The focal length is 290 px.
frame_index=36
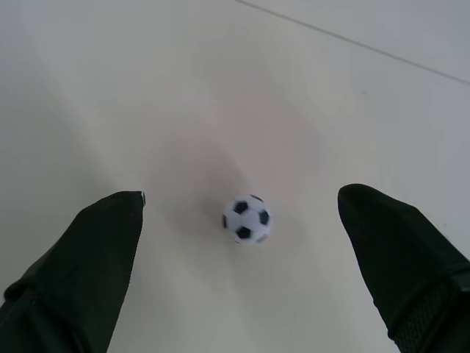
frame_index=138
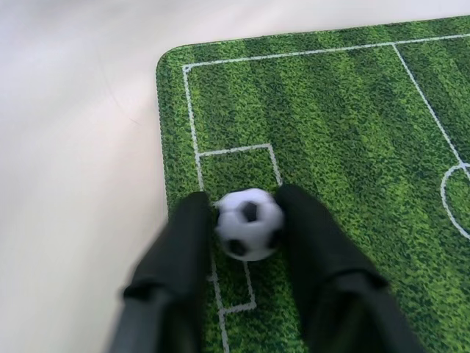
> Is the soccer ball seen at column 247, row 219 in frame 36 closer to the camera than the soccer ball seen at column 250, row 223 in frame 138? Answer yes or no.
No.
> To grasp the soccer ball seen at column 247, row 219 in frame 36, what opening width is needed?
0.020 meters.
